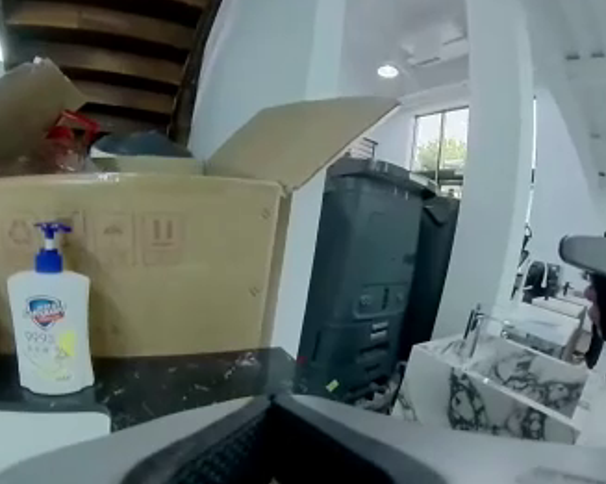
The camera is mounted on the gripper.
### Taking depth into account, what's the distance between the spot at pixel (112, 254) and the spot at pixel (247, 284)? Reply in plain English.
They're about 19.7 cm apart.

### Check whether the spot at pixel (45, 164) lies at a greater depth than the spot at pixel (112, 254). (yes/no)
yes

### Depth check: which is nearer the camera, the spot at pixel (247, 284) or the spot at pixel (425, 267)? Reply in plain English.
It looks like the spot at pixel (247, 284) is nearer.

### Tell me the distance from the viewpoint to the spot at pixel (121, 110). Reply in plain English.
Its depth is about 168.2 cm.

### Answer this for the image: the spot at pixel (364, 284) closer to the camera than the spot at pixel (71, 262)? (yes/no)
no

